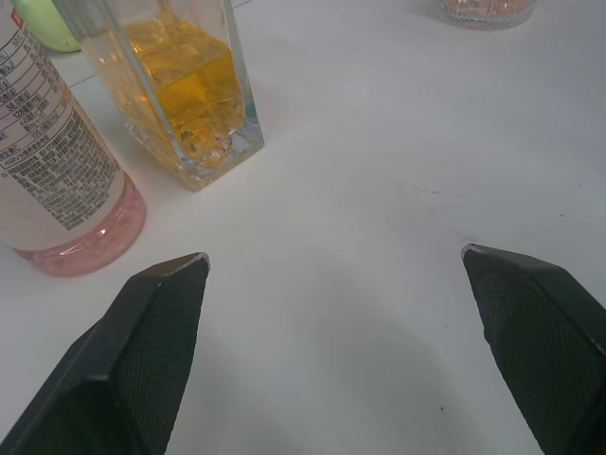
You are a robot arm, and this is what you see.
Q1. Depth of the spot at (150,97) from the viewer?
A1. about 16.3 cm

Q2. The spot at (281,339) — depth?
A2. about 15.2 cm

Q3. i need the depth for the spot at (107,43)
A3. about 15.3 cm

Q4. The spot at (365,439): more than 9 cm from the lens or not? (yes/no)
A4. yes

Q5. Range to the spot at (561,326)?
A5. about 6.3 cm

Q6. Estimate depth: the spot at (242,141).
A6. about 21.1 cm

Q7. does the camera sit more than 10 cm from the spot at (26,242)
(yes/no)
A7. yes

